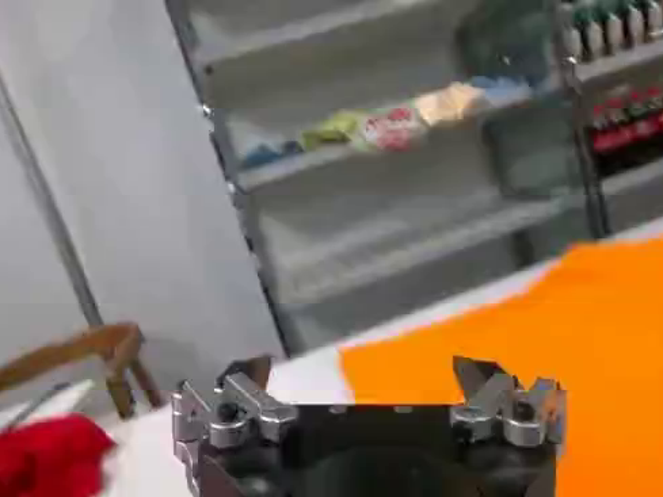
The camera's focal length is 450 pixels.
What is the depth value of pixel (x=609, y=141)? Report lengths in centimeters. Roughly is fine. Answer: 138 centimeters
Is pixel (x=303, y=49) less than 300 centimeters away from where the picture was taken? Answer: Yep
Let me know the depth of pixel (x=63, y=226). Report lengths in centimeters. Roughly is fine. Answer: 167 centimeters
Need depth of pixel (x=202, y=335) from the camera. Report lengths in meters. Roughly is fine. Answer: 1.78 meters
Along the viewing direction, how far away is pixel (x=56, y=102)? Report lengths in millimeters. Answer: 1619 millimeters
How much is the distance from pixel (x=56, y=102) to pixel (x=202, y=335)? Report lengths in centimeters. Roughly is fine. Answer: 101 centimeters
